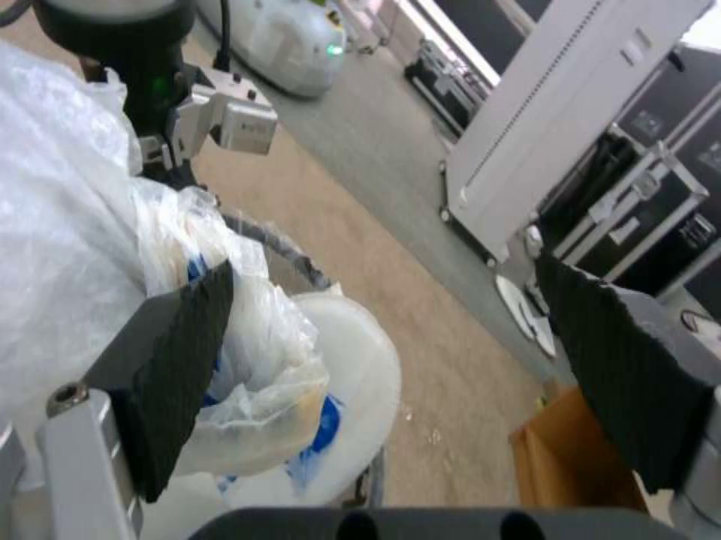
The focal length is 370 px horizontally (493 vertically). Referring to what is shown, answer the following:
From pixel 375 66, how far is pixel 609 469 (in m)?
2.191

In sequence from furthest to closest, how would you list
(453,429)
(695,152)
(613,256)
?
(695,152), (613,256), (453,429)

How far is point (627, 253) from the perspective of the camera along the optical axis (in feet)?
5.178

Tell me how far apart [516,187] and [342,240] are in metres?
0.831

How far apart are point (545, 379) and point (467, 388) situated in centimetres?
52.2

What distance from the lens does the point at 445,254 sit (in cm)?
147.6

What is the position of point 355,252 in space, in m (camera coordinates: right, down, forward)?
(-0.016, -0.041, 1.098)

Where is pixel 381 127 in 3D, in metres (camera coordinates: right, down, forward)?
(0.106, -0.547, 1.869)

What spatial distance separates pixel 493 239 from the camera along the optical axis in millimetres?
1588

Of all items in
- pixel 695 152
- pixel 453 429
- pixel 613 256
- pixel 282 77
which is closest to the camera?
pixel 453 429

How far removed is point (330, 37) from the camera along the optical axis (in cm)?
134.1

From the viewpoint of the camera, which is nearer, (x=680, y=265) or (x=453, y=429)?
(x=453, y=429)

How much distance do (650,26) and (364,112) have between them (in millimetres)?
1147

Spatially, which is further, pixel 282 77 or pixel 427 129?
pixel 427 129

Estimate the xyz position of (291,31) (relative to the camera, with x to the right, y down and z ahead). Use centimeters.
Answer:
(-23.6, -61.0, 124.0)

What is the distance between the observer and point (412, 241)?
4.440 ft

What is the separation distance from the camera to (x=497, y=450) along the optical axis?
0.987 meters

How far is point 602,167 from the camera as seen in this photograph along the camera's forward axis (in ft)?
7.015

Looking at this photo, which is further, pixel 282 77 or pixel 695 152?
pixel 695 152

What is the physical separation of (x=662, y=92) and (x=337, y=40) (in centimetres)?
236.9

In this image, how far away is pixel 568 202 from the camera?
2.314 metres

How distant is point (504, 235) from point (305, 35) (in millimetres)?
1001

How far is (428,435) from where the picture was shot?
85.8cm
